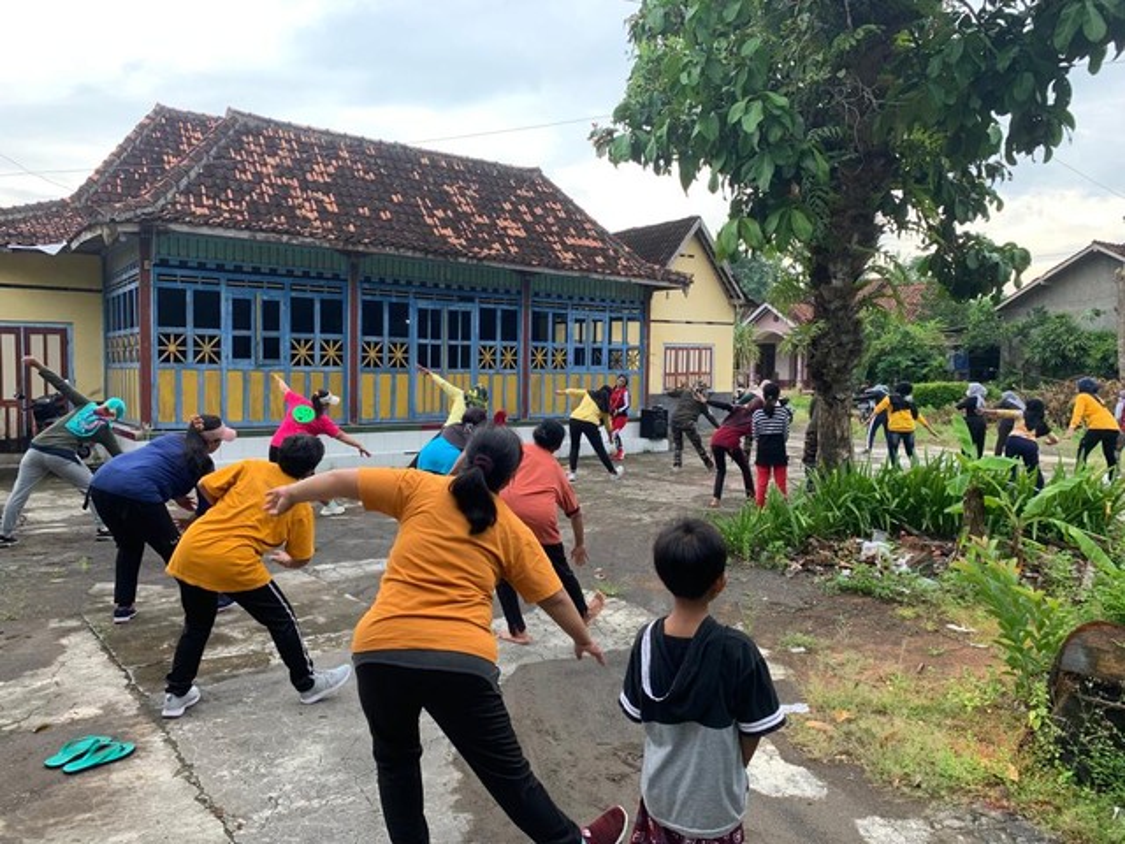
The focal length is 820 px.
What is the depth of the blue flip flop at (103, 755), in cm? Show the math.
Edge pixels: (62, 771), (134, 743)
True size ≈ 33.1 cm
Apparent size = √((134 - 62)² + (771 - 743)²) = 77 px
Distance from the camera = focal length × true size / apparent size = 820 × 33.1 / 77 = 352.5 cm
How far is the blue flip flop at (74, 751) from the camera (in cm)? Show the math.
Edge pixels: (45, 767), (107, 736)
True size ≈ 30.3 cm
Apparent size = √((107 - 45)² + (767 - 736)²) = 69 px
Distance from the camera = focal length × true size / apparent size = 820 × 30.3 / 69 = 360.1 cm
